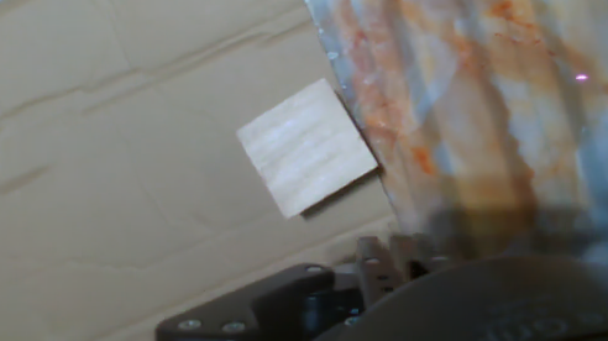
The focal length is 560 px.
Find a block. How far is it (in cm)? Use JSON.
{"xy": [304, 145], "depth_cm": 31.2}
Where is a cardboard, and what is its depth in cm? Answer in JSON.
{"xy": [84, 215], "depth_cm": 38.1}
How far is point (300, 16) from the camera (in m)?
0.371
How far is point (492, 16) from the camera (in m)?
0.367
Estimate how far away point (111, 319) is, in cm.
37.8
